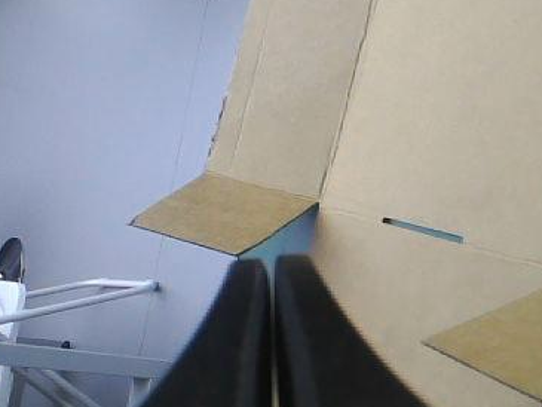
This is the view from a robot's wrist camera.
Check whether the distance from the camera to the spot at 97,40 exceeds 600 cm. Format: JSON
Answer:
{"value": false}
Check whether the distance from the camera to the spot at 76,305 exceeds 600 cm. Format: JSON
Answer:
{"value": false}
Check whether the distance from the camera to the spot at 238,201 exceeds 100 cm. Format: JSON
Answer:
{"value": false}
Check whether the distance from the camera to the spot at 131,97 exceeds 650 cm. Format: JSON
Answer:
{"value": false}
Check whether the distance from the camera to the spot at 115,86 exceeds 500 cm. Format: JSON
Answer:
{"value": false}
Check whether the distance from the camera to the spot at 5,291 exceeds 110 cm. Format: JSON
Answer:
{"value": true}
